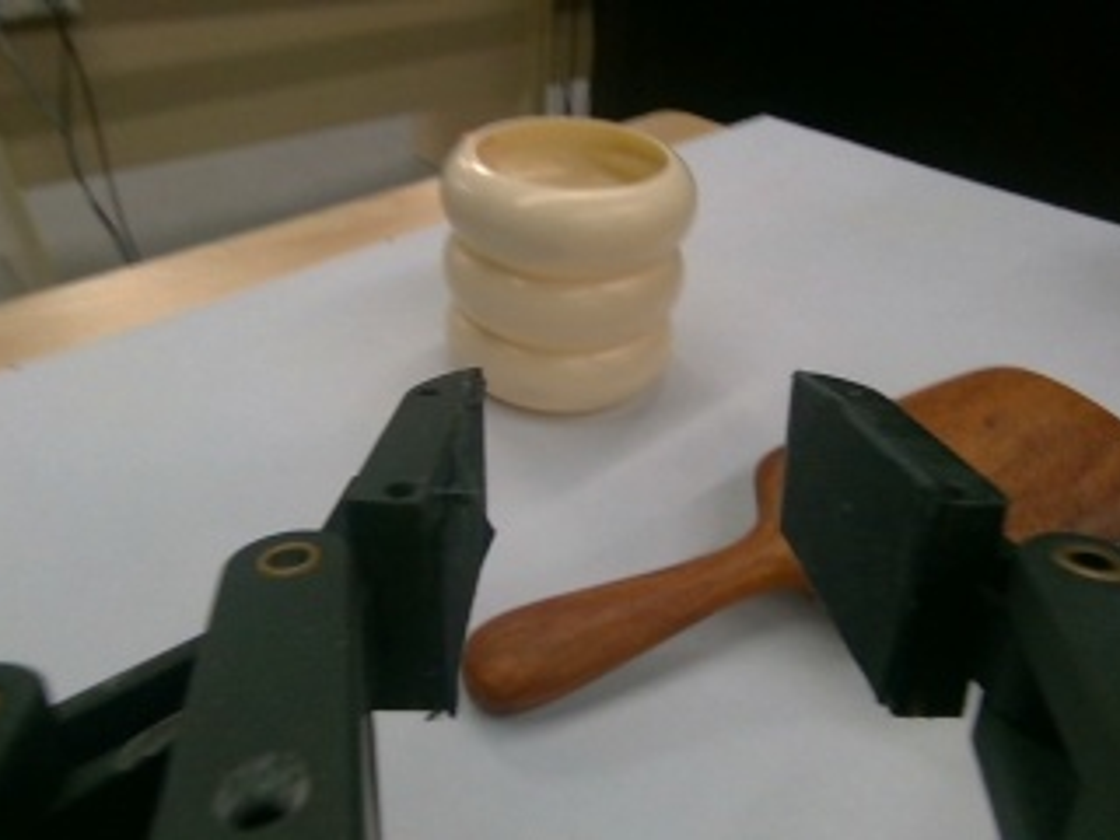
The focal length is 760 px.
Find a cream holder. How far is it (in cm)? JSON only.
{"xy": [530, 246], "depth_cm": 28.0}
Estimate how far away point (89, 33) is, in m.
1.231
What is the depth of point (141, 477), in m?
0.290
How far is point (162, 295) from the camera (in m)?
0.423
